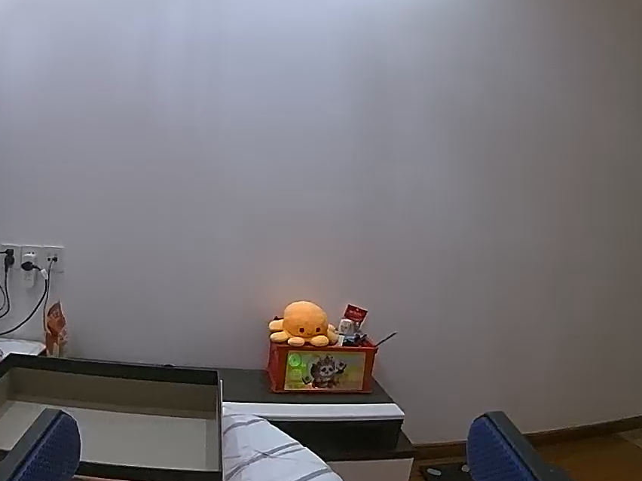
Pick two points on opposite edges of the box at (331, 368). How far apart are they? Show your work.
Real size ≈ 34.2 cm
Endpoints: (267, 368), (372, 369)
Size in the image = √((372 − 267)² + (369 − 368)²) = 105 px
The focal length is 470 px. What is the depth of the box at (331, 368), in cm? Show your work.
Depth = focal length × real size ÷ size in the image = 470 × 34.2 ÷ 105 = 153.1 cm
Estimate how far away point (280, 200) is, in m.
1.561
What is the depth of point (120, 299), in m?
1.543
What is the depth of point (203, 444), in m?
0.487
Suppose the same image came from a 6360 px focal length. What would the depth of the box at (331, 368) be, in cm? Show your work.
Depth = focal length × real size ÷ size in the image = 6360 × 34.2 ÷ 105 = 2071.5 cm
